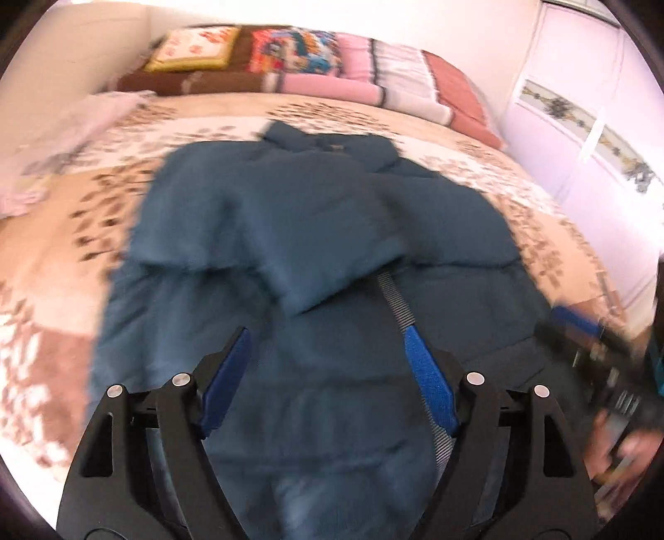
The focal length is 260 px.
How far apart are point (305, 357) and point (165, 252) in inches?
5.32

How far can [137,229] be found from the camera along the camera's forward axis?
0.578 ft

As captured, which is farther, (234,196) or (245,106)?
(245,106)

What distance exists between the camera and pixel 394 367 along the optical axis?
16.2 cm

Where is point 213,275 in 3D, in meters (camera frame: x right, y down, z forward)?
(-0.090, 0.009, 0.184)

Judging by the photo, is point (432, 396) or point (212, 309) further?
point (212, 309)

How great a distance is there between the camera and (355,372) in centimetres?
15.4

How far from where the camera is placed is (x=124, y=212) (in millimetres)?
244

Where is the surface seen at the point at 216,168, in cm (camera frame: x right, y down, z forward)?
(-11.1, -9.5, 22.0)

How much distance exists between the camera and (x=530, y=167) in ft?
4.300

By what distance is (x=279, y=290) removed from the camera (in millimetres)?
188

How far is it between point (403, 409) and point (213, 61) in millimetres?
1160

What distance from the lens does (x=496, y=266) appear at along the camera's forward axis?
11.00 inches

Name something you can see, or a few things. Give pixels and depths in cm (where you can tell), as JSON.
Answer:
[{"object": "dark blue puffer jacket", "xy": [291, 216], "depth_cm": 20.8}, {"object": "crumpled pale cloth", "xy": [62, 137]}, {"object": "white wardrobe", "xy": [581, 125]}, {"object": "bed", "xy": [62, 258]}, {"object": "sleeve", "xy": [332, 270], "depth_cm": 19.2}]

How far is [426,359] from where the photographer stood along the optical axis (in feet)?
0.291

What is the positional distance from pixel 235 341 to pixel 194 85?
0.968 m

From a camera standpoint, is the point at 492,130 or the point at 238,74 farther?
the point at 492,130

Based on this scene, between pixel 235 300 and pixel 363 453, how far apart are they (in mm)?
136
